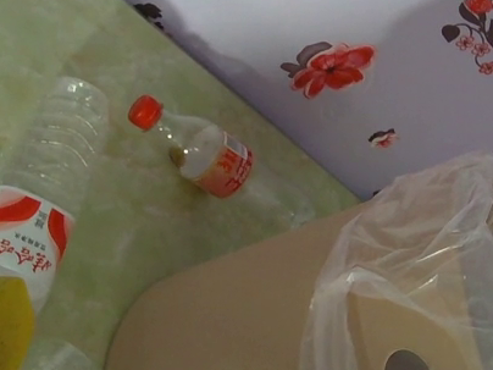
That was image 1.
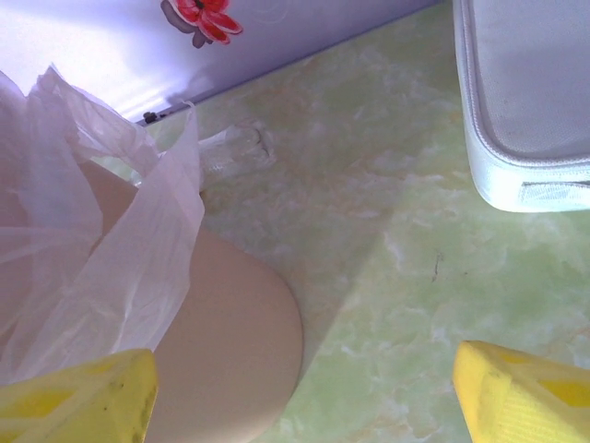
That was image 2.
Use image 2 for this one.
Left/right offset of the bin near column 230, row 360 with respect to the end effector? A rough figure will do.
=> 46 mm left
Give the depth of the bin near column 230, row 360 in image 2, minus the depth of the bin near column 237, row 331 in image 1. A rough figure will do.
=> -55 mm
